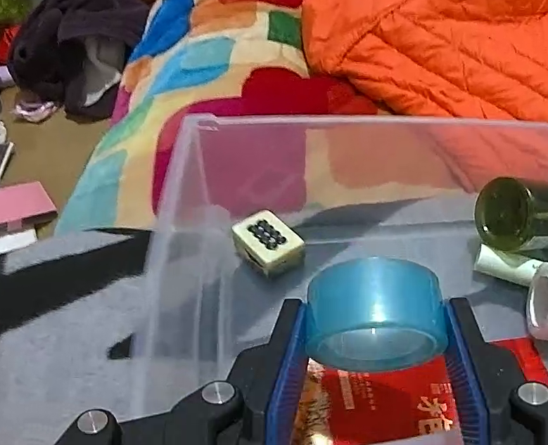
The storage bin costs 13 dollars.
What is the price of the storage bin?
13 dollars
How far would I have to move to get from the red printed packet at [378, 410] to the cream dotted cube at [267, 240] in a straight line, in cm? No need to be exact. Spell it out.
ten centimetres
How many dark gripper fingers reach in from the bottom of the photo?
Two
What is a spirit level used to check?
It is used to check whether a surface is level or upright.
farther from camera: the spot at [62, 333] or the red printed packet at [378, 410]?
the spot at [62, 333]
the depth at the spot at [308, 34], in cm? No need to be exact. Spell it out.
fifty-seven centimetres
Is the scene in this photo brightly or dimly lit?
Brightly lit
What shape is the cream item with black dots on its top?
It is roughly a cube with rounded edges.
